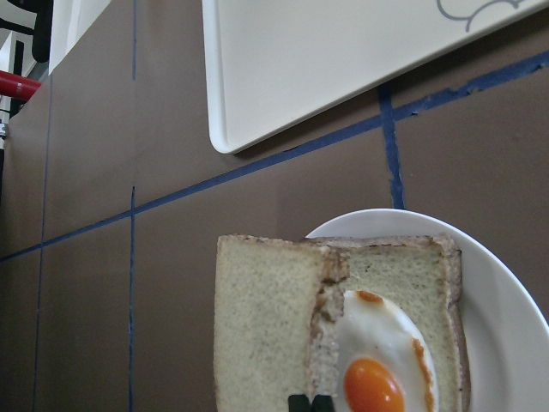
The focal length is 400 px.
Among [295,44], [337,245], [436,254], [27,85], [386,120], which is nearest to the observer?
[436,254]

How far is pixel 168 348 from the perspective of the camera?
0.47m

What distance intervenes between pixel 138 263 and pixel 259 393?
0.42 meters

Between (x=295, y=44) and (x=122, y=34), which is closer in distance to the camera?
(x=295, y=44)

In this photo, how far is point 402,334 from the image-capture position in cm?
22.7

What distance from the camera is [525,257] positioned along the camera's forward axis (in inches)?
8.92

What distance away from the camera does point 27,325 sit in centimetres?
85.7

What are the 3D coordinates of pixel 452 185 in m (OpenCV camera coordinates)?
(0.116, -0.012, 0.259)

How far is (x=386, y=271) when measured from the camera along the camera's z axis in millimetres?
237

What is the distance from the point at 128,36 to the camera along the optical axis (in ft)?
2.12

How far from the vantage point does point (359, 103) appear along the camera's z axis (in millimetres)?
317

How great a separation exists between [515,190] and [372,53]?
0.492 feet

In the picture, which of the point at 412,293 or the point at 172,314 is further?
the point at 172,314

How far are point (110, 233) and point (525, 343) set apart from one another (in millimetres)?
565

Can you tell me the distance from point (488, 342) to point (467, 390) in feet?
0.10

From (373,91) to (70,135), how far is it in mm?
684

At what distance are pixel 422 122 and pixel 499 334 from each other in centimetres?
14.5

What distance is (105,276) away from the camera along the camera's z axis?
24.01 inches

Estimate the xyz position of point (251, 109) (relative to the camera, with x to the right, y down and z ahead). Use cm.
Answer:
(-2.4, -9.8, 40.6)

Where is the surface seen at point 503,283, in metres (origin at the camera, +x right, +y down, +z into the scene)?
(0.118, 0.041, 0.205)

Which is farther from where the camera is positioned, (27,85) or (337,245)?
(27,85)

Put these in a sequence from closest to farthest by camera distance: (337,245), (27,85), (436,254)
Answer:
(436,254) → (337,245) → (27,85)

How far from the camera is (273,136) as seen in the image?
0.38m
